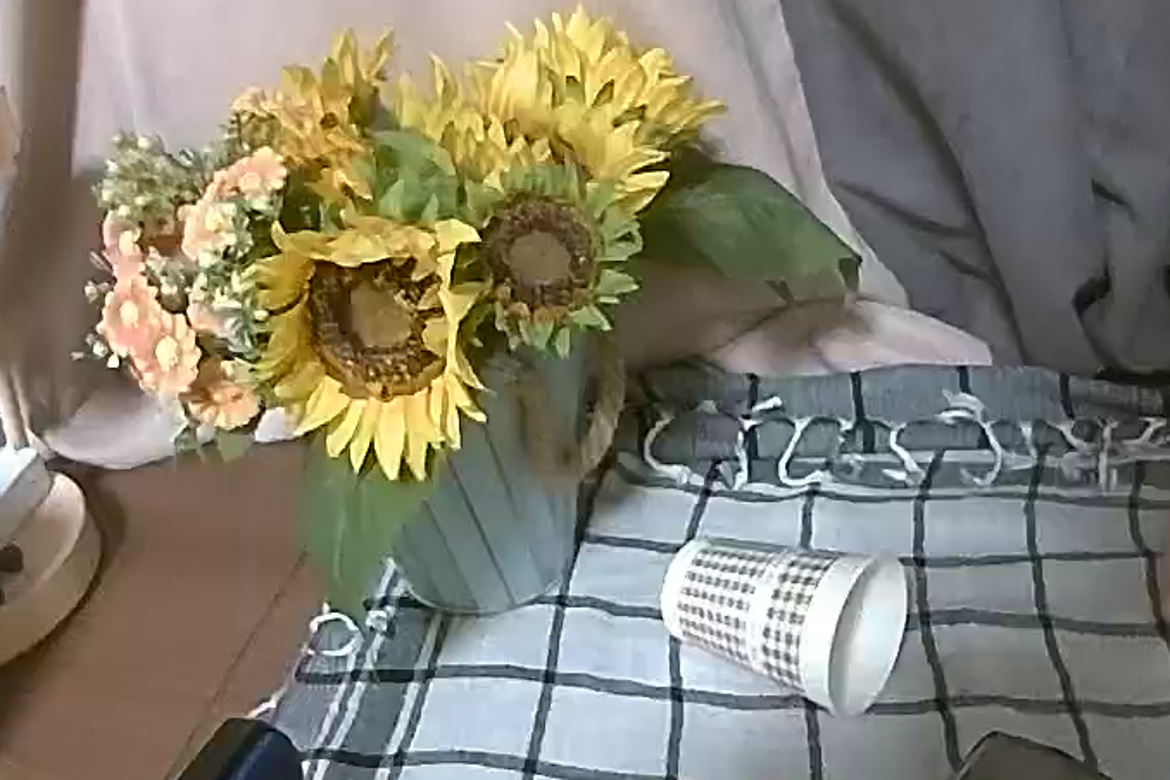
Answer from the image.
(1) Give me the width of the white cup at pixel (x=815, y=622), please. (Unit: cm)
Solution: 5.5 centimetres
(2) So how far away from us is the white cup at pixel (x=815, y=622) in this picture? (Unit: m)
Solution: 0.421 metres
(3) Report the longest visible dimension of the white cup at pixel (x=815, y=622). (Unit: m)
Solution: 0.107 metres
